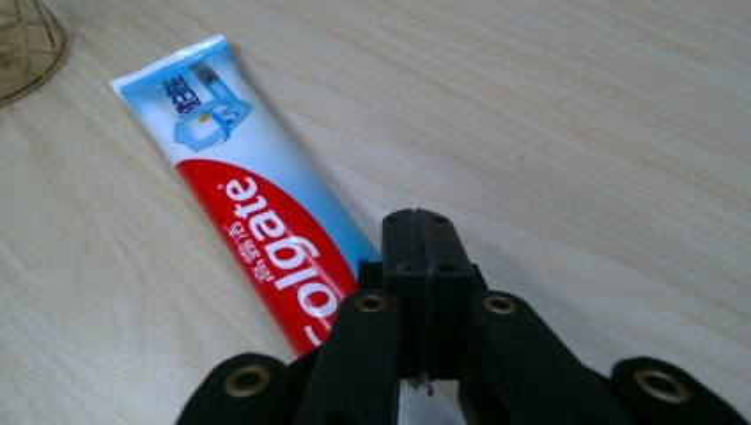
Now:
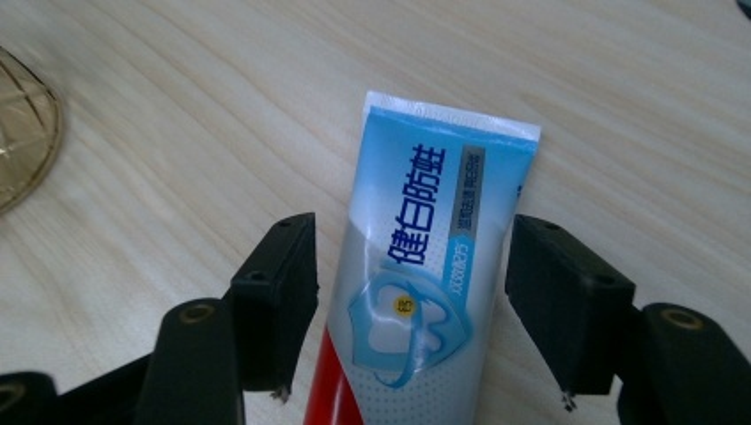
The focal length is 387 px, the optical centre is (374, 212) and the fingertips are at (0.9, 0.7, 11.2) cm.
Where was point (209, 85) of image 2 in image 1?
[174, 27]
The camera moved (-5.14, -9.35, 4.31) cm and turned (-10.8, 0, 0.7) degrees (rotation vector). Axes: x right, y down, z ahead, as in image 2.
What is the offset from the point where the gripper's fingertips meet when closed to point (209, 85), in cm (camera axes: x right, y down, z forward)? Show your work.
Match in image 1: (174, 27)
Lens distortion: small
Corrected for the turn = (174, 27) rotated by (10.8, 0, -0.7) degrees = (147, -70)
Shift in y = -70 − 85 = -155 px
Pixels from centre = -70 − 212 = -282 px
Depth = (focal length × move down − pixels from centre × move ahead) ÷ shift = (387 × (-9.35) − (-282) × 4.31) ÷ (-155) = (-3618.45 − (-1215.42)) ÷ (-155) = -2403.03 ÷ (-155) = 15.5 cm
Right of the camera = (x − centre x) × depth ÷ focal length = (209 − 374) × 15.5 ÷ 387 = -6.6 cm
Down from the camera = (y − centre y) × depth ÷ focal length = (85 − 212) × 15.5 ÷ 387 = -5.1 cm
Offset = (right, down, depth) − fingertips = (-6.6, -5.1, 15.5) − (0.9, 0.7, 11.2) = (-7.5, -5.8, 4.3) cm
Between the fingers? no
